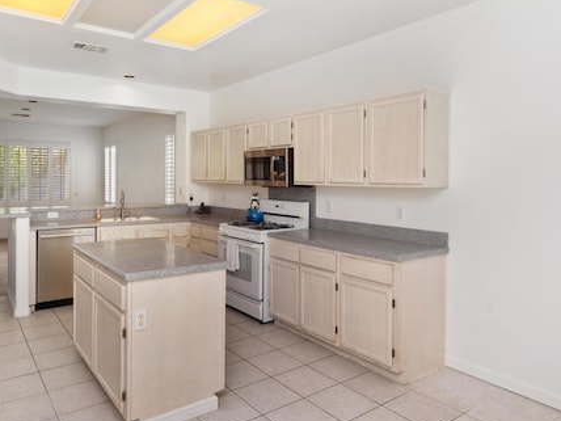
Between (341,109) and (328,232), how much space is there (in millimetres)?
1164

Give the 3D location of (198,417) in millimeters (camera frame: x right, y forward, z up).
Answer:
(-490, 2556, -1217)

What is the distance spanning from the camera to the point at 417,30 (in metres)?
3.35

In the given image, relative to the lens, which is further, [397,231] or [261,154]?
[261,154]

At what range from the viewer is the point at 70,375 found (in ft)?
9.85

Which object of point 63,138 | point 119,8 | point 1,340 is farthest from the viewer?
point 63,138

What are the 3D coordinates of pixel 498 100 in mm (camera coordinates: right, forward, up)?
(1467, 2950, 751)

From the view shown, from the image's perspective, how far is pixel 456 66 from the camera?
10.3ft

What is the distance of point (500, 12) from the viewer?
288 centimetres

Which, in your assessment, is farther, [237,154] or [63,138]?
[63,138]

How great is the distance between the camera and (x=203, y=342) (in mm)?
2570

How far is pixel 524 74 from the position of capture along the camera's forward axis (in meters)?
2.82

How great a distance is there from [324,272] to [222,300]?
112cm

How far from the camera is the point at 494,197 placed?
3013mm

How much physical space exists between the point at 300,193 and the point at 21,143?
7.51 m

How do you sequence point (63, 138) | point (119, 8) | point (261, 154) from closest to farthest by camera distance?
point (119, 8) → point (261, 154) → point (63, 138)

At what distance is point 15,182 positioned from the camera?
888cm

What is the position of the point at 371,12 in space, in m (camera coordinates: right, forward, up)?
(0.67, 3.12, 1.47)

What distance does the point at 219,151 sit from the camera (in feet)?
17.1

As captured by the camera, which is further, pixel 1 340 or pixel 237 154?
pixel 237 154

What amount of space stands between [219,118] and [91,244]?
10.1ft

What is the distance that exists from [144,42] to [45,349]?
9.07 ft

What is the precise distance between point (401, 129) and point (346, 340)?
1.64m
